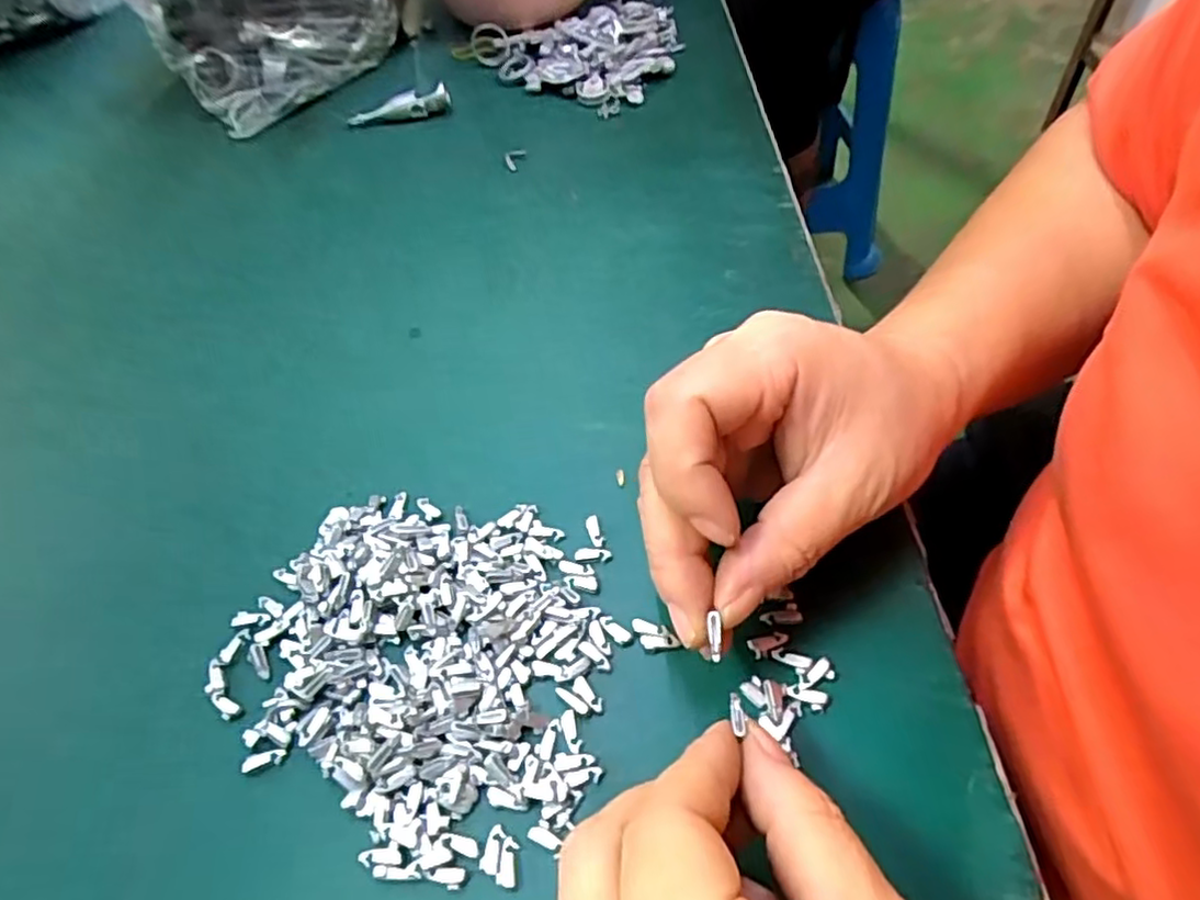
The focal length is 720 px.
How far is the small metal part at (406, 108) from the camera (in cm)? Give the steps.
Endpoints: (347, 123), (450, 96)
True size ≈ 6.7 cm
Apparent size = √((450 - 347)² + (123 - 96)²) = 106 px
Distance from the camera = focal length × true size / apparent size = 720 × 6.7 / 106 = 45.5 cm
